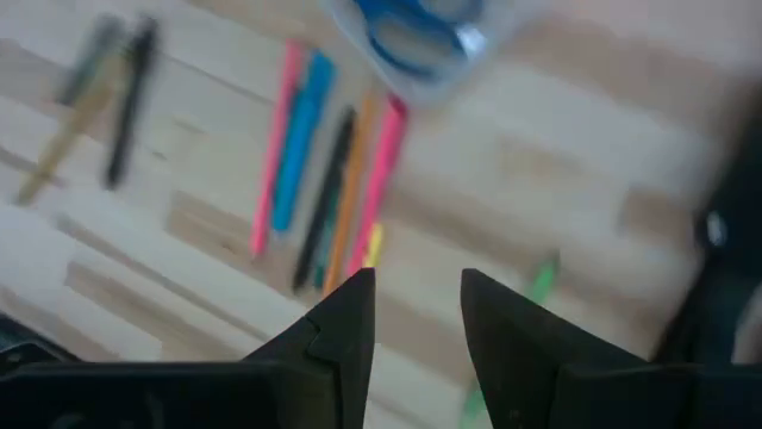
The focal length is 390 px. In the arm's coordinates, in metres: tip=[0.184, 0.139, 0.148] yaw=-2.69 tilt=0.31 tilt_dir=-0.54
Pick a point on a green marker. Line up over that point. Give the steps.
Green marker: pixel (542, 283)
Spot straight below the gripper: (438, 219)
Gap right in the picture ≈ 0.071 m
Gap up in the picture ≈ -0.041 m
Picture right, in the arm's axes = (cos(yaw), sin(yaw)) = (cos(-2.69), sin(-2.69)) = (-0.900, -0.436)
Picture up, in the arm's axes = (-sin(yaw), cos(yaw)) = (0.436, -0.900)
Move = gap right × picture right + gap up × picture up = 0.071 × (-0.900, -0.436) + (-0.041) × (0.436, -0.900) = (-0.082, 0.006) m
Target = tip + move = (0.184, 0.139) + (-0.082, 0.006) = (0.102, 0.145) m
Length of the move = √((-0.082)² + 0.006²) = 0.082 m
Lined up before moving (within 0.02 m)? 0.082 ≥ 0.02, so no
